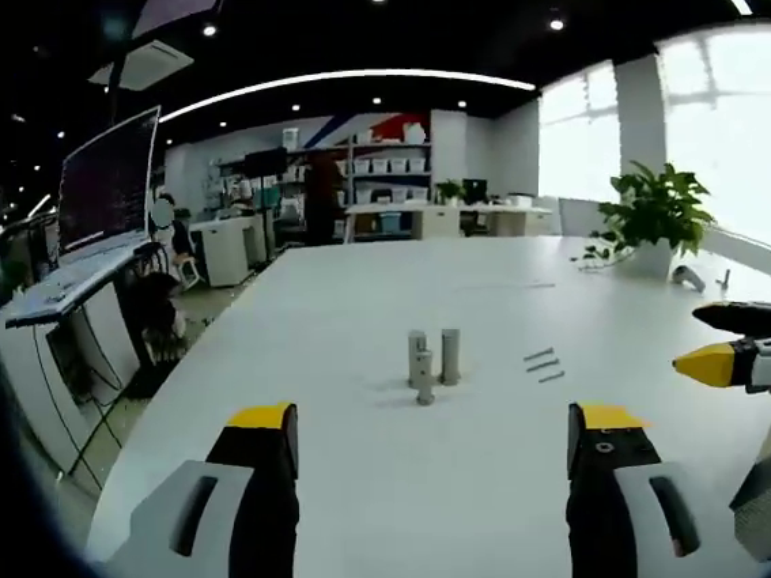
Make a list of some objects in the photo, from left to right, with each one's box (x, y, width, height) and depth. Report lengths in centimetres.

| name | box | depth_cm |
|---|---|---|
| white desk | [190, 215, 77, 72] | 273.0 |
| black computer monitor | [237, 147, 50, 31] | 316.2 |
| white desk | [344, 203, 208, 40] | 296.4 |
| white storage box | [354, 159, 17, 15] | 486.0 |
| metal cylinder | [408, 330, 19, 59] | 29.3 |
| white storage box | [408, 158, 18, 15] | 510.5 |
| metal cylinder | [415, 350, 20, 55] | 29.0 |
| green potted plant | [436, 180, 28, 27] | 343.9 |
| metal cylinder | [439, 329, 22, 57] | 31.3 |
| black computer monitor | [462, 178, 25, 26] | 382.9 |
| green potted plant | [582, 160, 133, 119] | 62.5 |

